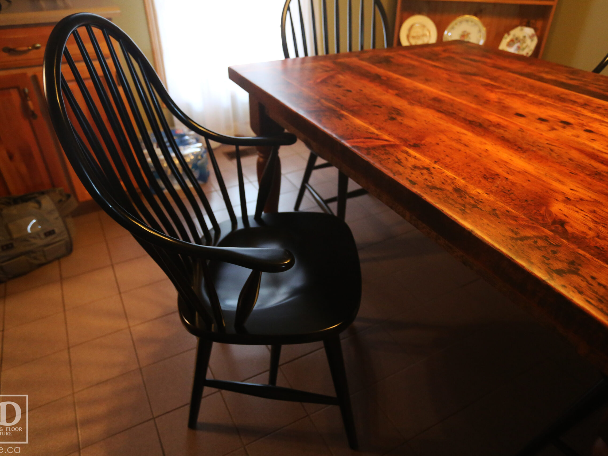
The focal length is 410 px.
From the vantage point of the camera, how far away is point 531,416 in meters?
1.20

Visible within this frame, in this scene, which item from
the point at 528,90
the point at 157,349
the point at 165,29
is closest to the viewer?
the point at 528,90

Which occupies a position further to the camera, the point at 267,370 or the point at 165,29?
the point at 165,29

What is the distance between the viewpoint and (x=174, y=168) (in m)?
1.06

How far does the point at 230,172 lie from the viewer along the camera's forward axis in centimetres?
252

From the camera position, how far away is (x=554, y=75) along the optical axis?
1.27 metres

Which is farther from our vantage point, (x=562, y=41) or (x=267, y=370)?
(x=562, y=41)

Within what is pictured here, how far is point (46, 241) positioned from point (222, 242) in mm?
1059

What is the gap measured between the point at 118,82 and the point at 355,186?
1.38m

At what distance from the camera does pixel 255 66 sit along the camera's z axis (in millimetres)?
1370

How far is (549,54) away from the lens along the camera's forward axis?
2783 millimetres

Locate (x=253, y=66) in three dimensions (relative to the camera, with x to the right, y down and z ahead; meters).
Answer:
(-0.17, -0.55, 1.37)

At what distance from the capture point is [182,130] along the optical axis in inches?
101

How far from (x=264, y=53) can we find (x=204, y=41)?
0.42m

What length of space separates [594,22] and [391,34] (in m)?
1.28

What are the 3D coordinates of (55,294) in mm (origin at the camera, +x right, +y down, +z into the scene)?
(-986, 263, 1624)

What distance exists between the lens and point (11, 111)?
166 cm

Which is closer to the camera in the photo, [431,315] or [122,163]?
[122,163]

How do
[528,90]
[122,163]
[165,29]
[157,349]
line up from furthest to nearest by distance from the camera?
[165,29] > [157,349] > [528,90] > [122,163]

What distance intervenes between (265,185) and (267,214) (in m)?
0.11

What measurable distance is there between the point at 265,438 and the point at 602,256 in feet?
3.17

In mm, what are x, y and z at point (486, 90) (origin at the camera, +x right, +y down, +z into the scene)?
(517, -389, 1143)

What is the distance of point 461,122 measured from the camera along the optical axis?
37.1 inches
